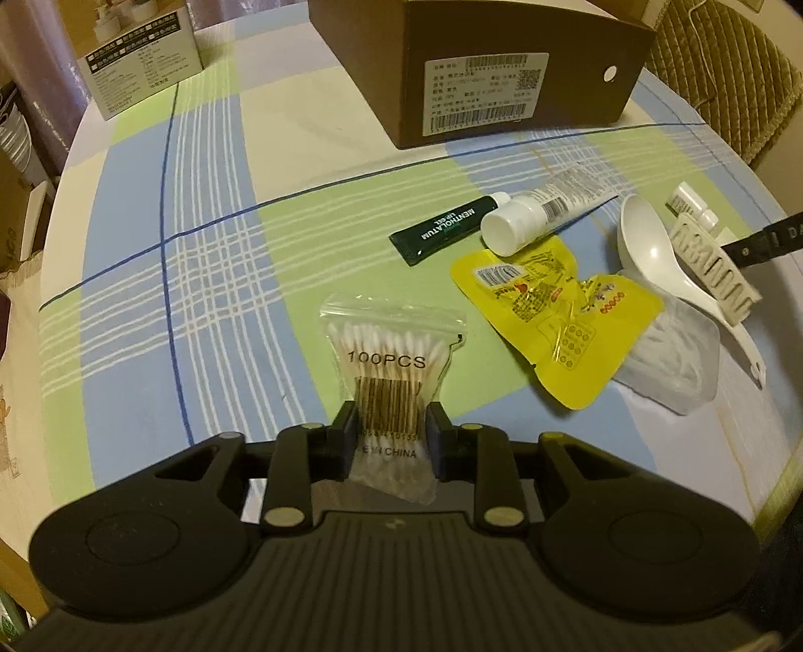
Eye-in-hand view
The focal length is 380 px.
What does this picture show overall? A black gripper is at a bag of cotton swabs on a checked tablecloth, with tubes, a yellow packet, a white spoon and boxes around it.
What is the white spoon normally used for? It is used for scooping up, stirring or serving food.
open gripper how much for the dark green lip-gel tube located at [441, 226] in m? 0.019
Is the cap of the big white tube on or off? The cap is on.
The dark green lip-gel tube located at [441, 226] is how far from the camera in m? 0.211
